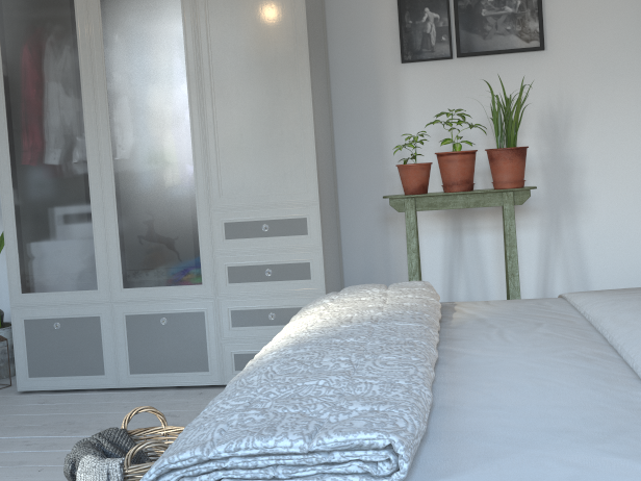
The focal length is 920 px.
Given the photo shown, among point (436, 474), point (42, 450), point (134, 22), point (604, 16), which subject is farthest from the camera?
point (134, 22)

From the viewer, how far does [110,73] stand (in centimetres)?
663

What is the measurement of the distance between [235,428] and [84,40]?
3029 mm

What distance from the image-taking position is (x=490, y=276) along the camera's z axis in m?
4.55

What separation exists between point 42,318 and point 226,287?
33.9 inches

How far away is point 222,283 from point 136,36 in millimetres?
3352

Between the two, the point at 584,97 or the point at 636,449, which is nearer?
the point at 636,449

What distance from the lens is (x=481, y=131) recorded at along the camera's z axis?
4.49 metres

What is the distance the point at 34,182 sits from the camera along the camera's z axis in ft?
22.8

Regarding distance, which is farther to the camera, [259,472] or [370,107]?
[370,107]

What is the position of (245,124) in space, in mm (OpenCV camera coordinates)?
(-321, -494, 3903)

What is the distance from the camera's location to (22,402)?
13.2ft

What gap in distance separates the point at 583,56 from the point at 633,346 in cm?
296

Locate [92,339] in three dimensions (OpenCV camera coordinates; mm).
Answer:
(-1013, 440, 4096)

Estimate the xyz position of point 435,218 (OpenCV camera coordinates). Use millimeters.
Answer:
(567, -111, 4562)

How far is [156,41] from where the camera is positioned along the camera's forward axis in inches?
261

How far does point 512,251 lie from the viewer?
13.0 feet

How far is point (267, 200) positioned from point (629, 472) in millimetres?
2839

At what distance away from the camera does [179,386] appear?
4.10 meters

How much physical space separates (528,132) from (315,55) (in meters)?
1.14

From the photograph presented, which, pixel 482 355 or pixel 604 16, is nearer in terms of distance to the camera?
pixel 482 355

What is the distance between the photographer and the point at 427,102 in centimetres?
451

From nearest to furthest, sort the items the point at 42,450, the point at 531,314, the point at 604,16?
the point at 531,314 → the point at 42,450 → the point at 604,16
